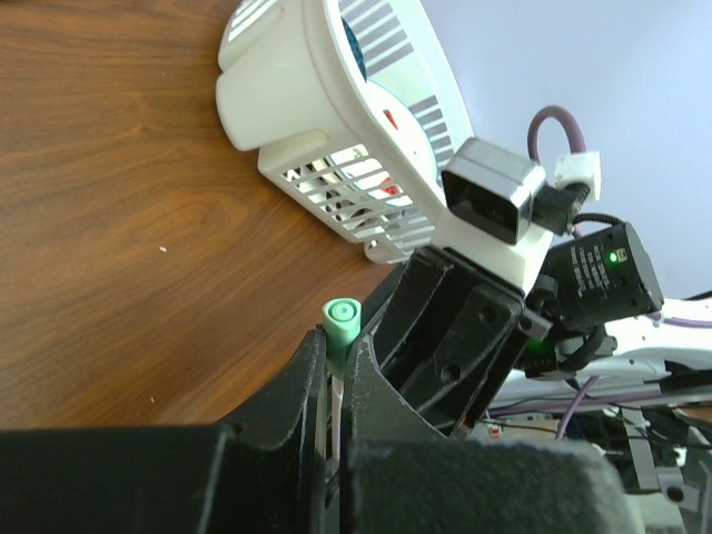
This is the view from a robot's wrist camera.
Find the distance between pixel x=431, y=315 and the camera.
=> 8.9 inches
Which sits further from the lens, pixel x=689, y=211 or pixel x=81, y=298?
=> pixel x=689, y=211
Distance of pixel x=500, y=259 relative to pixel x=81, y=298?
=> 9.9 inches
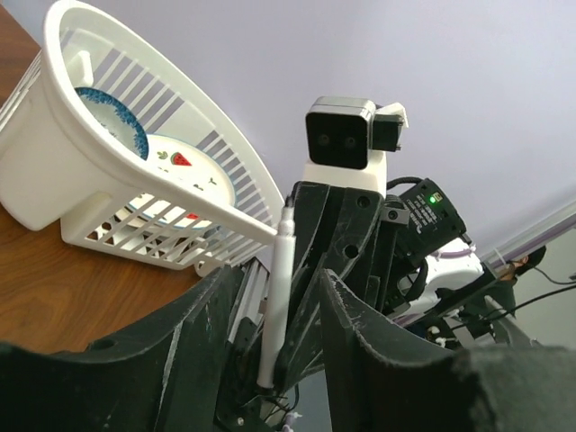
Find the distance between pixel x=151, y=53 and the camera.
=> 21.4 inches
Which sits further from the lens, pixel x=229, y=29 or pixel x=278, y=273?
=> pixel x=229, y=29
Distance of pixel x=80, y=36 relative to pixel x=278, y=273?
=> 18.9 inches
